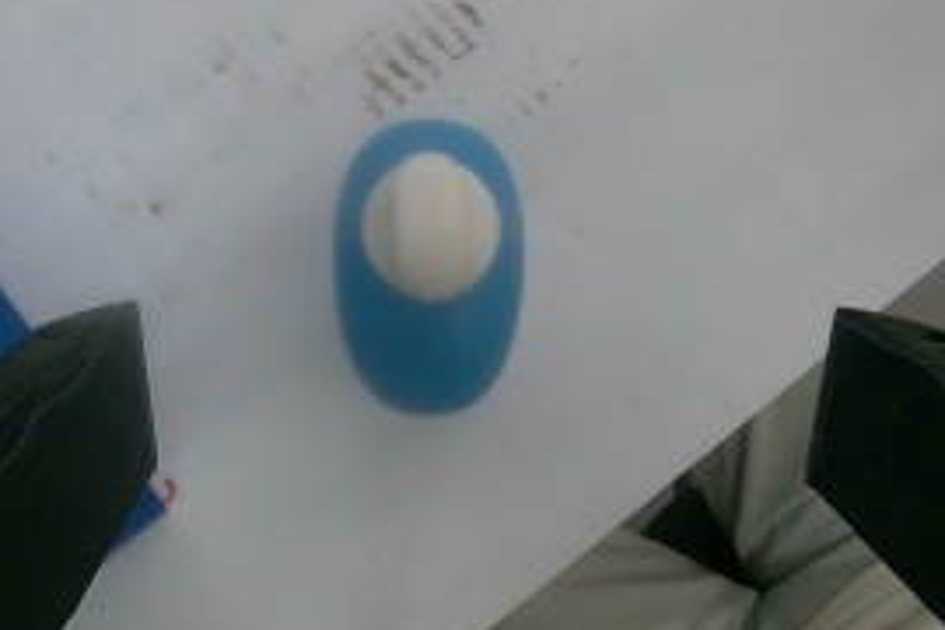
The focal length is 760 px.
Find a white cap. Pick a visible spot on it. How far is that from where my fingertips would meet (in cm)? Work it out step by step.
Where the fingertips would meet: at (468, 334), depth ≈ 11.4 cm
White cap: at (432, 225), depth ≈ 17.4 cm
Forward = object depth − fingertip depth = 17.4 − 11.4 = 6.0 cm
Right of the fingertips ≈ -0.3 cm
Down from the fingertips ≈ -2.1 cm
Straight-line distance = √(forward² + right² + down²) = √(6.0² + (-0.3)² + (-2.1)²) = 6.4 cm
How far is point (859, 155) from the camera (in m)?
0.368
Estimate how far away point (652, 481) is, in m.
0.362
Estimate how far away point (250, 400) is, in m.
0.365
